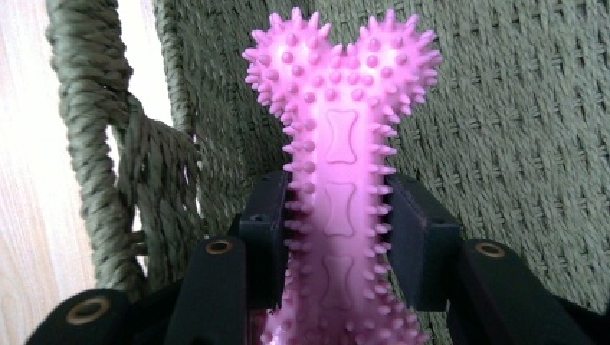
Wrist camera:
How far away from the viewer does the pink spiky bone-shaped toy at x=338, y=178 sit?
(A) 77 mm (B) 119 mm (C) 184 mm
A
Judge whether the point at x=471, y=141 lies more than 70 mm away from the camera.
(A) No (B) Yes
B
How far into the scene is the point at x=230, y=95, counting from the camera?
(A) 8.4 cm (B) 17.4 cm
B
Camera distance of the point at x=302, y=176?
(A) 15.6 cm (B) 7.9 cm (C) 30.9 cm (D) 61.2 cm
B
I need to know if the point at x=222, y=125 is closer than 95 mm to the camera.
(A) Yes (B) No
B
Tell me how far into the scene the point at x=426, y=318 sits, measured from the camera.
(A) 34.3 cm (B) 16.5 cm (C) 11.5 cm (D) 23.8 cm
B
